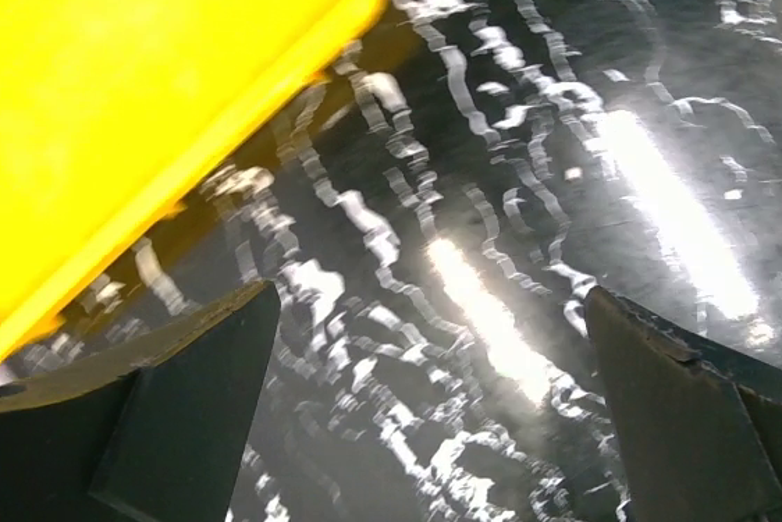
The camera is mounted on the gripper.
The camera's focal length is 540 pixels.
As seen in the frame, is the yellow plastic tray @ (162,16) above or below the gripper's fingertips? above
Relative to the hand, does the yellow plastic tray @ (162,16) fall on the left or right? left
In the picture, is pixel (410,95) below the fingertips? no
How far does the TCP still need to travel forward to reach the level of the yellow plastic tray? 23.3 centimetres
